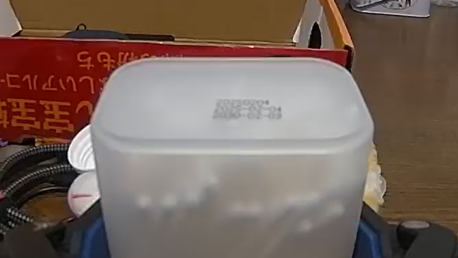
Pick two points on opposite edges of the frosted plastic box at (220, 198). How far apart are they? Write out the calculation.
Actual size ≈ 5.2 cm
Endpoints: (102, 198), (362, 198)
Size in pixels = 362 - 102 = 260 px
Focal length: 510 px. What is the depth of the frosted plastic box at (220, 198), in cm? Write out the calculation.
Depth = focal length · actual size / size in pixels = 510 · 5.2 / 260 = 10.2 cm
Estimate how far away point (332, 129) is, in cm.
9.4
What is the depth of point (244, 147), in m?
0.091
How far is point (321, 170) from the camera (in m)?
0.093
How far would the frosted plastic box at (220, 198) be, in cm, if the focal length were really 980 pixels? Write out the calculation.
Depth = focal length · actual size / size in pixels = 980 · 5.2 / 260 = 19.6 cm
